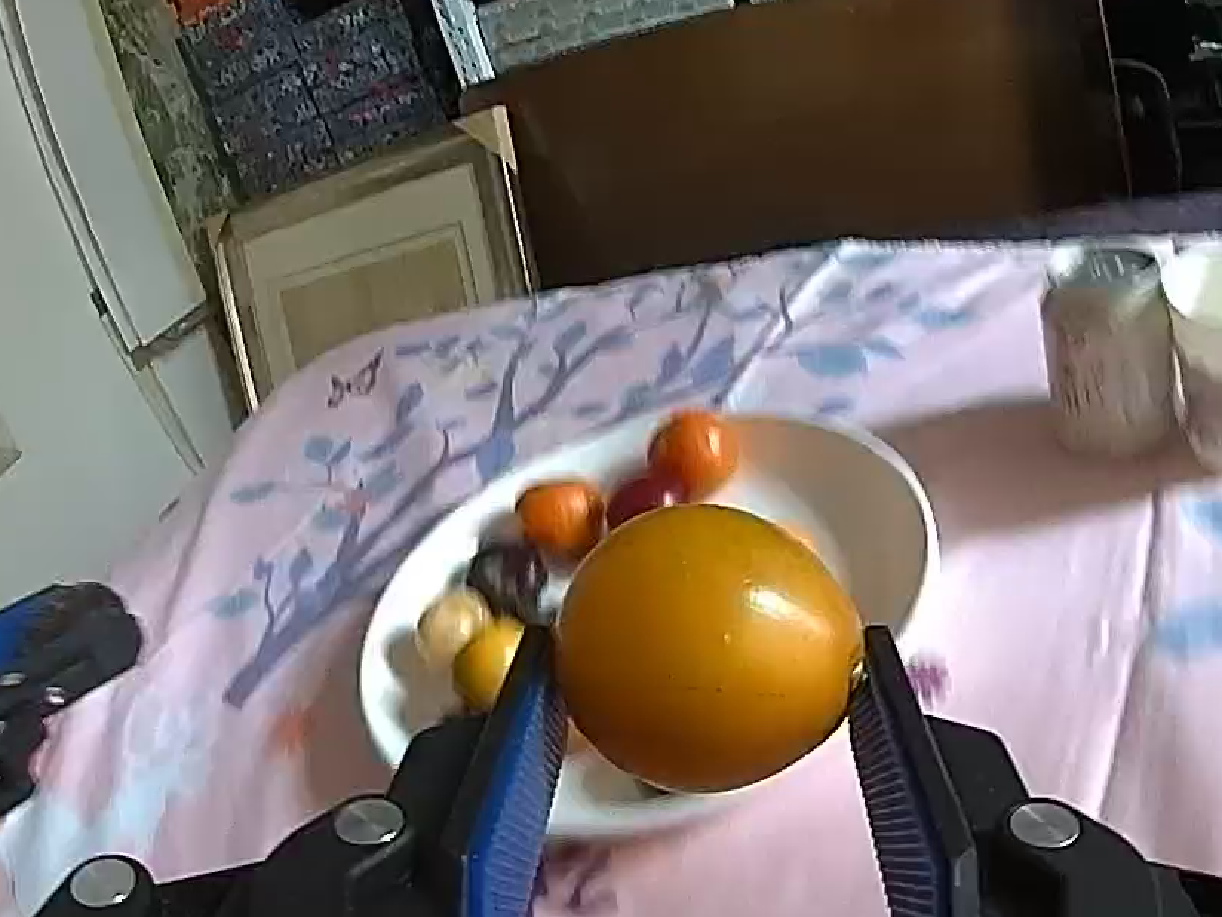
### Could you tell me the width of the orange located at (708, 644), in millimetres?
Approximately 36 mm

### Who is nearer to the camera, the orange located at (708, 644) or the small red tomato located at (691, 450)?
The orange

